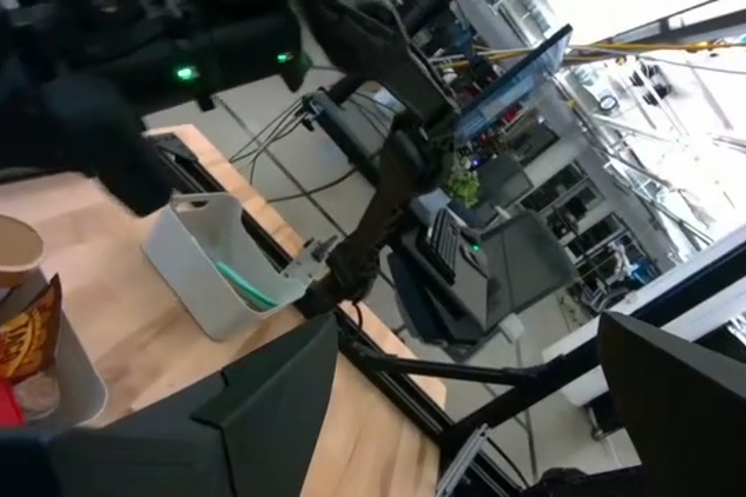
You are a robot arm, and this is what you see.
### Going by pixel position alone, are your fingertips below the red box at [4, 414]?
No

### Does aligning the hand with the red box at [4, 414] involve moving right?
No

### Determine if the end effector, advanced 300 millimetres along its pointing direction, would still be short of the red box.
No

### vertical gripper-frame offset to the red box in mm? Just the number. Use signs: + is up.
-153

